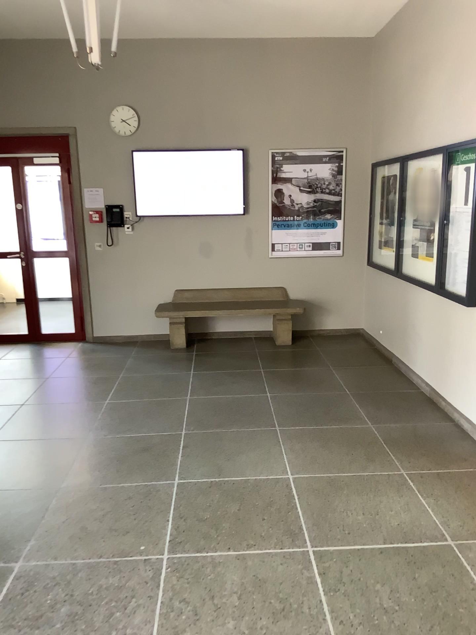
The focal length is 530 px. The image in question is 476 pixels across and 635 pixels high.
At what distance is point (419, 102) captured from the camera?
4426mm

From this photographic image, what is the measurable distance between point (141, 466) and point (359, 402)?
186cm

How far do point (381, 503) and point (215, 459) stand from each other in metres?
1.07

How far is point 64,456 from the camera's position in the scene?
3.50m

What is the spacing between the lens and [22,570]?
2436 mm

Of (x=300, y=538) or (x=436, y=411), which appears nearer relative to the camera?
(x=300, y=538)

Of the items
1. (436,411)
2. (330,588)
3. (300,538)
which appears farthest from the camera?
(436,411)

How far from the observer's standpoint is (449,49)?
12.9ft

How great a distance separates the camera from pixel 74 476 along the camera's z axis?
325 cm

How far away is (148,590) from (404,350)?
3.33 metres

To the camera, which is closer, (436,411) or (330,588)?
(330,588)

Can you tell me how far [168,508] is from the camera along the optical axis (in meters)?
2.88

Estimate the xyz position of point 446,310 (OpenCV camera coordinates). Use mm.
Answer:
(1621, -3, 4109)

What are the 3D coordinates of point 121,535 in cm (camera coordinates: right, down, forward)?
(-58, 113, 266)

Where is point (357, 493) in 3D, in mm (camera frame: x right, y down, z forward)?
(674, 1027, 2977)

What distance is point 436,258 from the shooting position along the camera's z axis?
4.23m

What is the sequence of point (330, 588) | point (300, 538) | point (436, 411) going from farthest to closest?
point (436, 411)
point (300, 538)
point (330, 588)

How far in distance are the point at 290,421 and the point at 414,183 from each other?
2.29 meters

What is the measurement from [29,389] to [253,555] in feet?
9.87

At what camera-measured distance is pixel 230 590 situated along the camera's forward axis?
7.45 ft

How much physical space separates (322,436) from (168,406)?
4.24 ft

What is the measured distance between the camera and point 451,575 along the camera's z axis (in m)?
2.34
